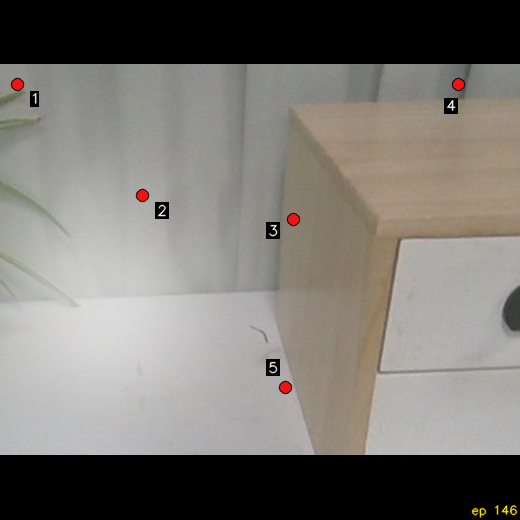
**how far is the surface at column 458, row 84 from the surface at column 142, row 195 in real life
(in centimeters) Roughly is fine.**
about 30 centimeters

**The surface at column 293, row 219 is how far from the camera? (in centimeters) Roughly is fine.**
about 56 centimeters

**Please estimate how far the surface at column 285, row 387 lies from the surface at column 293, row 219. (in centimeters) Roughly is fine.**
about 14 centimeters

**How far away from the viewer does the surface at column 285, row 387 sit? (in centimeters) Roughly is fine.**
about 56 centimeters

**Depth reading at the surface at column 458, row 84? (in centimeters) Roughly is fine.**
about 64 centimeters

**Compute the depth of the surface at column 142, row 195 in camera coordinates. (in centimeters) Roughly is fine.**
about 64 centimeters

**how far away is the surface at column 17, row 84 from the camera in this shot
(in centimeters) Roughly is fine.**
about 58 centimeters

